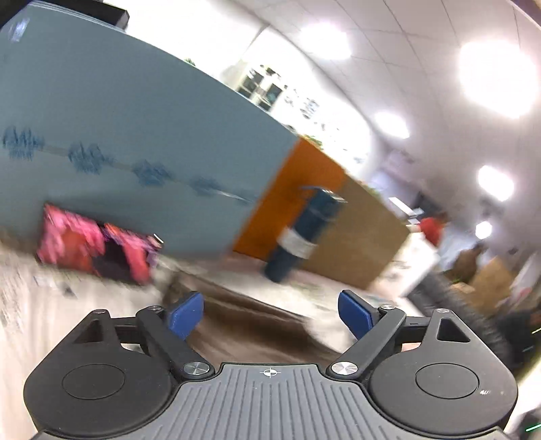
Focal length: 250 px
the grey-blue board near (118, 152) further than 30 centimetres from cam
no
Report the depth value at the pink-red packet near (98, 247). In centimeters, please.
That's 23.4 centimetres.
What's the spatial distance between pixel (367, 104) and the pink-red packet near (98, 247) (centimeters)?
Just about 449.3 centimetres.
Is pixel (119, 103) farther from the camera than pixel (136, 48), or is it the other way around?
It's pixel (119, 103).
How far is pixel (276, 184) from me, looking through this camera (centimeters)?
46.5 centimetres.
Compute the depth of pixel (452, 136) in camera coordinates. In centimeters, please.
Roughly 259.3 centimetres from the viewpoint.
